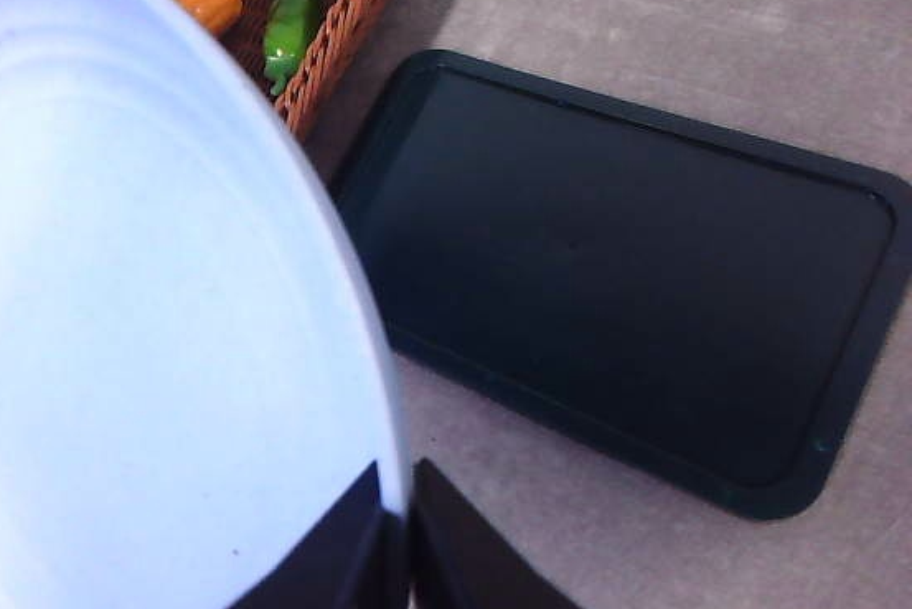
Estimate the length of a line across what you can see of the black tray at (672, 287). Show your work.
Physical size ≈ 26.5 cm
Edge pixels: (353, 151), (869, 367)
Apparent size = √((869 - 353)² + (367 - 151)²) = 559 px
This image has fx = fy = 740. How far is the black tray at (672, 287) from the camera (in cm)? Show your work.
Distance from the camera = focal length · physical size / apparent size = 740 · 26.5 / 559 = 35.1 cm
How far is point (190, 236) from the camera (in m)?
0.142
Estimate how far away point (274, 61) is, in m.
0.399
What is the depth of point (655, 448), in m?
0.317
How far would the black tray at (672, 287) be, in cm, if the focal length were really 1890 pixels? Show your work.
Distance from the camera = focal length · physical size / apparent size = 1890 · 26.5 / 559 = 89.6 cm
